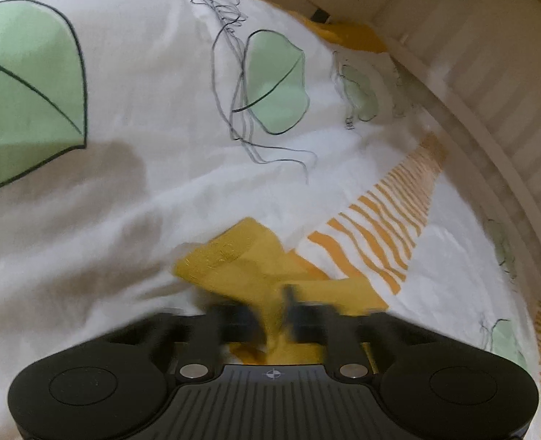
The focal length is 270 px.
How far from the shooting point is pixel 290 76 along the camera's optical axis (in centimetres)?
26.5

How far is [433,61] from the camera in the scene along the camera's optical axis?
2.492 ft

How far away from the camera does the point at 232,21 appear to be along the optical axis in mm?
186

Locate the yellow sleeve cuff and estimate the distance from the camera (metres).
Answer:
(232, 255), 0.144 metres

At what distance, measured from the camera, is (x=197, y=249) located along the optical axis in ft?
0.469

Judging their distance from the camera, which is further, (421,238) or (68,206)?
(421,238)

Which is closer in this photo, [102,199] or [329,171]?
[102,199]

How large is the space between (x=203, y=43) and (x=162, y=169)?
9.8cm

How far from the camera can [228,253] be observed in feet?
0.474

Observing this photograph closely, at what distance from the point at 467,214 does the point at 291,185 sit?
23.98 inches

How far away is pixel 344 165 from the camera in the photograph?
0.327 meters

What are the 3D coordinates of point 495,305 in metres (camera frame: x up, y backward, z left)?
(-0.178, -0.406, -0.483)

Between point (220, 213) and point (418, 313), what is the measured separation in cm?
21.6

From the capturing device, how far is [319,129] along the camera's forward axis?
316mm

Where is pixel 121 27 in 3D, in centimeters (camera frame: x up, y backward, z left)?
(11.1, -10.8, 8.5)

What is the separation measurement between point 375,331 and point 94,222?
4.95 inches

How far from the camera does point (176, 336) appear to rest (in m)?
0.079

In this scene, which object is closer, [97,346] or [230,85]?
[97,346]

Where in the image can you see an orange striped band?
(385, 219)
